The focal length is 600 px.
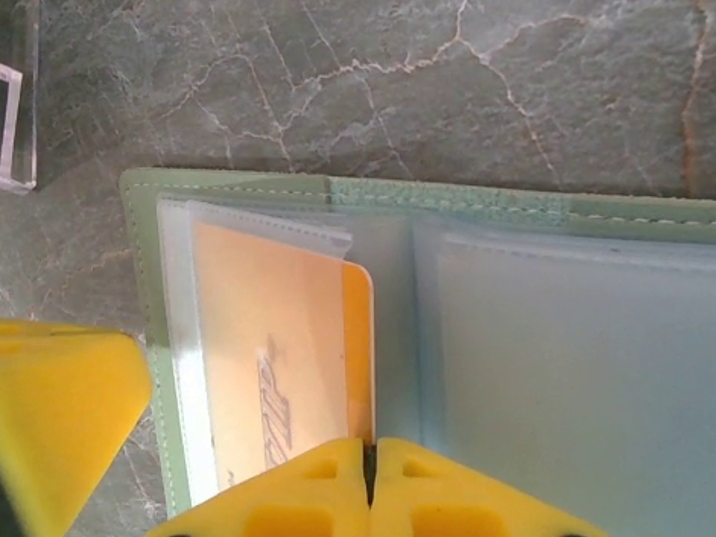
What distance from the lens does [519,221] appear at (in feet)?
0.301

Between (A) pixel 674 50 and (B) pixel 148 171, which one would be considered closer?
(A) pixel 674 50

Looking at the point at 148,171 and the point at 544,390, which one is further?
the point at 148,171

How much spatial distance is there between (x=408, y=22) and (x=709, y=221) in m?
0.054

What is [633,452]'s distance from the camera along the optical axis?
3.47 inches

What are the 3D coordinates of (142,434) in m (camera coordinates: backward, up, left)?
(-0.169, -0.046, 0.060)

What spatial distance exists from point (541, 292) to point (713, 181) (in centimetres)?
2.8

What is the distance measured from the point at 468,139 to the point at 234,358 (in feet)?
0.236

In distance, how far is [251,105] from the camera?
0.116 metres

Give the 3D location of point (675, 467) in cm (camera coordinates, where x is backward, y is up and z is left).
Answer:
(-8.5, -2.9, -4.6)

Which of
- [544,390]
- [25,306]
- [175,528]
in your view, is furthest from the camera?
[25,306]

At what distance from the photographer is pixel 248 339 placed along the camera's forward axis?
12.8 centimetres

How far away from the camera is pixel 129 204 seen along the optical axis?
145 millimetres

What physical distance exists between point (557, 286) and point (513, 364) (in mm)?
15

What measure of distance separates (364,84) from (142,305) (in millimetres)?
86

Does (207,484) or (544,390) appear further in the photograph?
(207,484)

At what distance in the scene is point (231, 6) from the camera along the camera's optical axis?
11.2 cm

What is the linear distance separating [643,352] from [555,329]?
1.3cm

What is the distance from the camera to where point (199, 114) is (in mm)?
124

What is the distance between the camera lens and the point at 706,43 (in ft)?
0.240

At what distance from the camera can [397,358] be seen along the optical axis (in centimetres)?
10.4

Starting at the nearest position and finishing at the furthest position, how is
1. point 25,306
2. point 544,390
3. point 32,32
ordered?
point 544,390 < point 32,32 < point 25,306

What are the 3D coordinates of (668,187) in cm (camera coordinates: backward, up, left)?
(-8.0, 1.1, -4.3)
